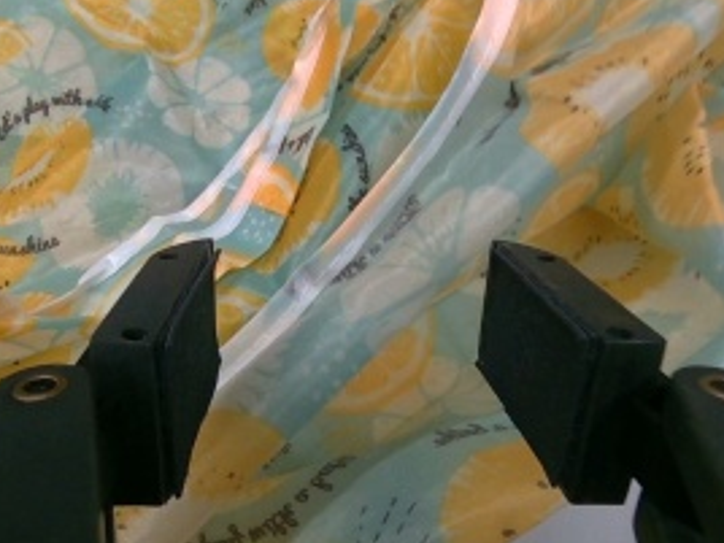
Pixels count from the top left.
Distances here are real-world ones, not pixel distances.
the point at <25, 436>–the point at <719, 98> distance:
17.1 centimeters
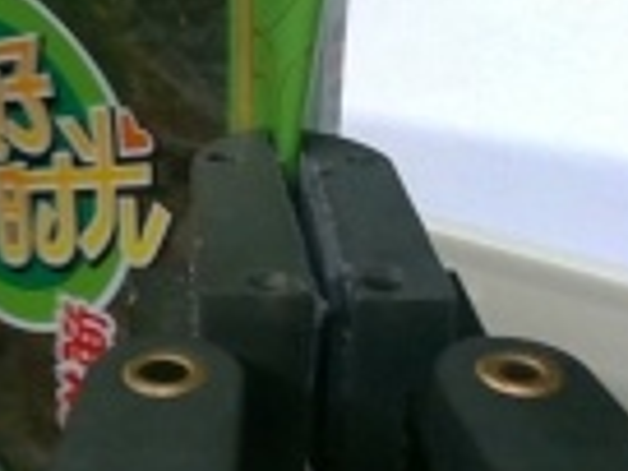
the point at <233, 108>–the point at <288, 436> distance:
4.1 centimeters
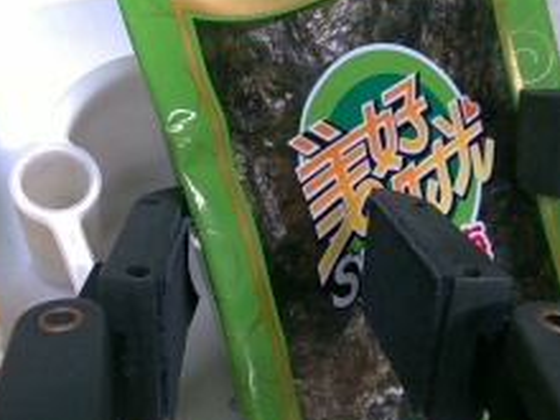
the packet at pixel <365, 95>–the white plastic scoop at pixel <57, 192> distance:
6.4 centimeters
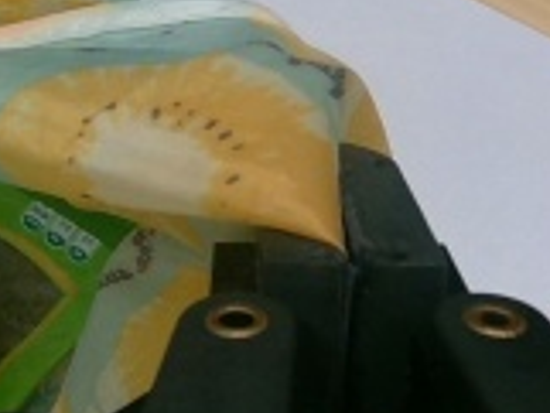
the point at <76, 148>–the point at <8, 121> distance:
1.2 centimeters
